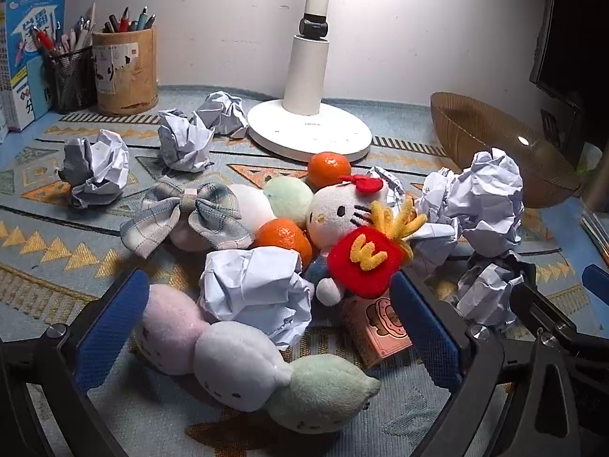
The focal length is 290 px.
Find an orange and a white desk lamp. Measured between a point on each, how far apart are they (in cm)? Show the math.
Orange: at (279, 232), depth ~ 17.1 cm
White desk lamp: at (297, 127), depth ~ 33.5 cm
Offset across the image ~ 10.0 cm
Depth offset = 33.5 - 17.1 = 16.4 cm
Total distance = sqrt(offset across the image**2 + depth offset**2) = sqrt(10.0**2 + 16.4**2) = 19.2 cm
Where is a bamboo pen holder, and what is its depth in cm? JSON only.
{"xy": [125, 56], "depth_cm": 31.7}
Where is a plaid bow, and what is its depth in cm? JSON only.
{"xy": [209, 208], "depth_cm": 17.2}
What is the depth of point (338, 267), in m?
0.14
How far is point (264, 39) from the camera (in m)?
0.39
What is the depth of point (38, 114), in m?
0.35
